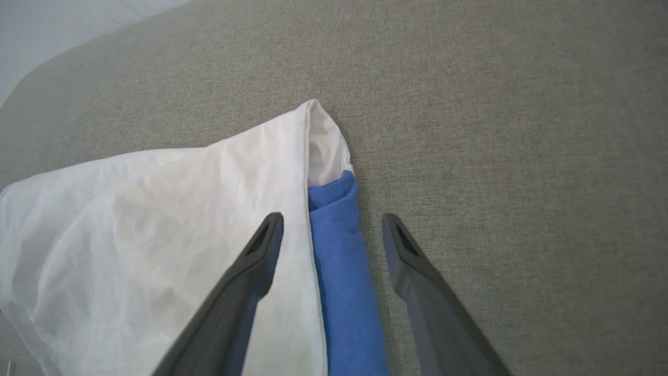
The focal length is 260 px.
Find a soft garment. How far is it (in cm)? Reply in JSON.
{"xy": [356, 346], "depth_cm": 13.9}
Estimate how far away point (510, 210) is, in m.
0.150
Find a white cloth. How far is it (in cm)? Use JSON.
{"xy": [128, 226], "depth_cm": 17.6}
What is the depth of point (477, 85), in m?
0.181
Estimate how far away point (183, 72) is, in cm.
26.9
